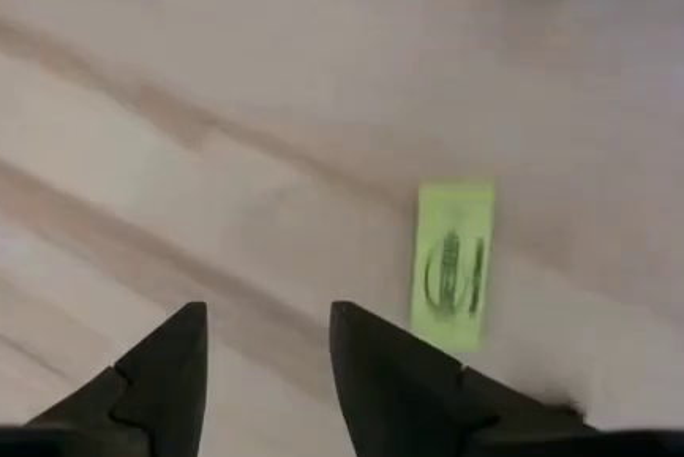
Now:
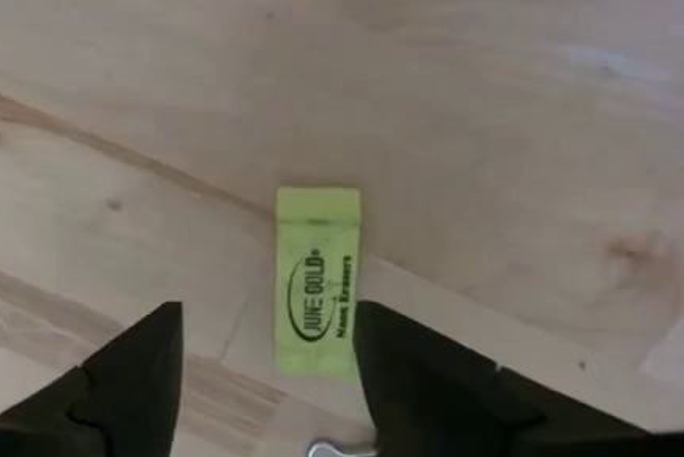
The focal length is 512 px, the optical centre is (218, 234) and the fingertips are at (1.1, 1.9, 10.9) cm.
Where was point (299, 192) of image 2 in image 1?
[439, 186]
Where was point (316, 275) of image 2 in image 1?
[452, 254]
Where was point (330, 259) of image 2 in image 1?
[465, 239]
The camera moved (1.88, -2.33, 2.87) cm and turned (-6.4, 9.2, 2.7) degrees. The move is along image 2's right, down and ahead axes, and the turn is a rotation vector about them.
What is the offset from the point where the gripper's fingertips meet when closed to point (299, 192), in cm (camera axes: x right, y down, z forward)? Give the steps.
Same point in image 1: (439, 186)
Lens distortion: small
With the camera's turn undone = (439, 186) rotated by (6.4, -9.2, -2.7) degrees = (346, 123)
Shift in y = 123 - 192 = -69 px
Pixels from centre = 123 - 234 = -111 px
Depth = (focal length * move down - pixels from centre * move ahead) / shift = (512 * (-2.33) - (-111) * 2.87) / (-69) = (-1192.96 - (-318.57)) / (-69) = -874.39 / (-69) = 12.7 cm
Right of the camera = (x - centre x) * depth / focal length = (299 - 218) * 12.7 / 512 = 2.0 cm
Down from the camera = (y - centre y) * depth / focal length = (192 - 234) * 12.7 / 512 = -1.0 cm
Offset = (right, down, depth) - fingertips = (2.0, -1.0, 12.7) - (1.1, 1.9, 10.9) = (0.9, -2.9, 1.8) cm
If I closed now, would that point be between the fingertips? no
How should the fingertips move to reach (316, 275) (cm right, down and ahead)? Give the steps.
Same point in image 1: (452, 254)
Lens distortion: small
With the camera's turn undone = (452, 254) rotated by (6.4, -9.2, -2.7) degrees = (358, 189)
Shift in y = 189 - 275 = -86 px
Pixels from centre = 189 - 234 = -45 px
Depth = (focal length * move down - pixels from centre * move ahead) / shift = (512 * (-2.33) - (-45) * 2.87) / (-86) = (-1192.96 - (-129.15)) / (-86) = -1063.81 / (-86) = 12.4 cm
Right of the camera = (x - centre x) * depth / focal length = (316 - 218) * 12.4 / 512 = 2.4 cm
Down from the camera = (y - centre y) * depth / focal length = (275 - 234) * 12.4 / 512 = 1.0 cm
Offset = (right, down, depth) - fingertips = (2.4, 1.0, 12.4) - (1.1, 1.9, 10.9) = (1.3, -0.9, 1.5) cm
If I closed now, would that point be between the fingertips? no
